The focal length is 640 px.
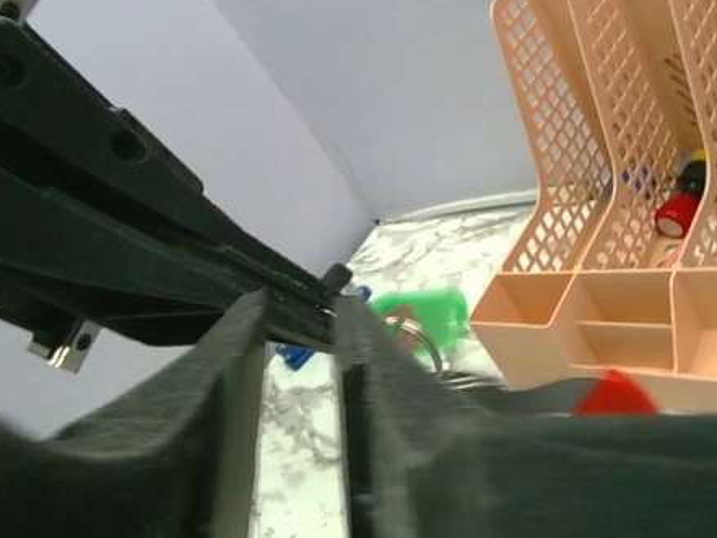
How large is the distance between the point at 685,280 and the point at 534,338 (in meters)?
0.120

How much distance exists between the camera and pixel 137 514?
6.1 cm

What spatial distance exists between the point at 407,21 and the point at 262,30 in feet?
0.808

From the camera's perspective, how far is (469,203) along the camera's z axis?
36.43 inches

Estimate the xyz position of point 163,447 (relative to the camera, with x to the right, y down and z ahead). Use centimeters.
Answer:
(-2.1, 1.9, 6.9)

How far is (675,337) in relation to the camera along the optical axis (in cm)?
47.5

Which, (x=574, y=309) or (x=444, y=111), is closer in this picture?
(x=574, y=309)

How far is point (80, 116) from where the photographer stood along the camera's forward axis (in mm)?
153

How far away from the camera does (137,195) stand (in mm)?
162

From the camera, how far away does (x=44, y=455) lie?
41 mm

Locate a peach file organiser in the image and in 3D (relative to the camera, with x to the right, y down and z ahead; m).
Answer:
[652,161], at (0.293, -0.108, 0.644)

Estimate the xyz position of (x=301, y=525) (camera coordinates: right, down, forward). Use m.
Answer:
(-0.055, 0.245, 0.625)

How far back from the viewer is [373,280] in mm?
911

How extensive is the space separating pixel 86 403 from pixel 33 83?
706mm

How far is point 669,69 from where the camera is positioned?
0.631m

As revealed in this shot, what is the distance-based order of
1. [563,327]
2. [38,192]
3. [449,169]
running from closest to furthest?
[38,192]
[563,327]
[449,169]

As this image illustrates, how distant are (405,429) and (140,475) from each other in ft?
0.095

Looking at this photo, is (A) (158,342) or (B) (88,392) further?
(B) (88,392)
